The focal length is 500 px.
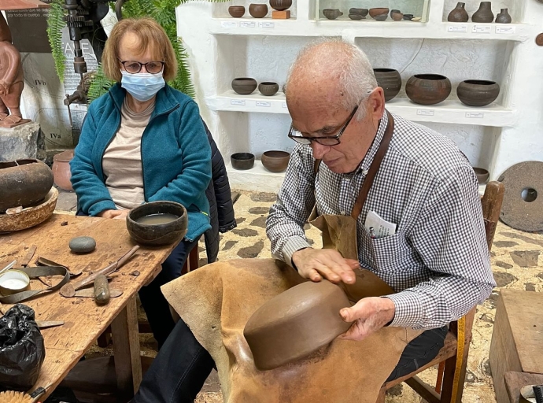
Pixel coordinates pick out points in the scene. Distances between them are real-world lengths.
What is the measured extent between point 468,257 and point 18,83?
14.5 feet

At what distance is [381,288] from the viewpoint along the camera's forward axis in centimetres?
160

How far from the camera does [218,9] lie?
4.26 meters

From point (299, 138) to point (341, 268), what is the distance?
41cm

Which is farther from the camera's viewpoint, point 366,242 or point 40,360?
point 366,242

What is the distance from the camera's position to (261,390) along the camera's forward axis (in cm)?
140

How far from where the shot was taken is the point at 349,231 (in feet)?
5.36

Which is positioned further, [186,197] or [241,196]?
[241,196]

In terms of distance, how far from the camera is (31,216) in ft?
6.10

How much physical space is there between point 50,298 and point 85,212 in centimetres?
94

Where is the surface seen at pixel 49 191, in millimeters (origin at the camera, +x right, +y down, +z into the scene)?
(-886, -39, 2002)

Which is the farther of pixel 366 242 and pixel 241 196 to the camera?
pixel 241 196

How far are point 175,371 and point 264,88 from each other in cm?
315

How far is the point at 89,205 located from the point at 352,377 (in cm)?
144

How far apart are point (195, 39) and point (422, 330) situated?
340 cm

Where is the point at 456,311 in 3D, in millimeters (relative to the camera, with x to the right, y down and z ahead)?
(529, 314, 1434)

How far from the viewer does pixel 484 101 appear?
13.0ft

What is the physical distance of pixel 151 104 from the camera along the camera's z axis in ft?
7.95

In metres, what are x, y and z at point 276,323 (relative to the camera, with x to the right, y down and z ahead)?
(0.01, 0.32, 1.33)

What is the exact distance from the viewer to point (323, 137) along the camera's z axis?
4.67 ft

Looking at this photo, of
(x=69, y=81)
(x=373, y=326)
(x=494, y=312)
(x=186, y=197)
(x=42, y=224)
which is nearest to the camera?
(x=373, y=326)

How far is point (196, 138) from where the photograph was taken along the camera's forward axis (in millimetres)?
2377

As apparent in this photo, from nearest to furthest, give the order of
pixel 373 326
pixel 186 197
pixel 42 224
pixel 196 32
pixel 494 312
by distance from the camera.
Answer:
pixel 373 326
pixel 42 224
pixel 186 197
pixel 494 312
pixel 196 32
